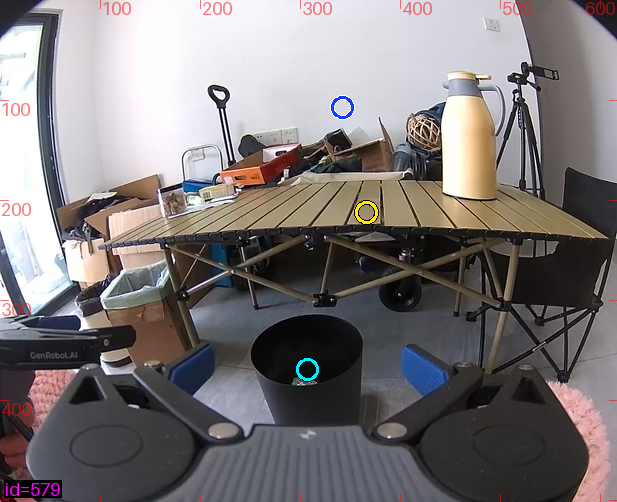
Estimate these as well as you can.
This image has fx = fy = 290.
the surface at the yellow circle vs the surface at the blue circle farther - The surface at the blue circle
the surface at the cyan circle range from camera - 68.5cm
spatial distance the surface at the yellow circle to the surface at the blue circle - 108.0cm
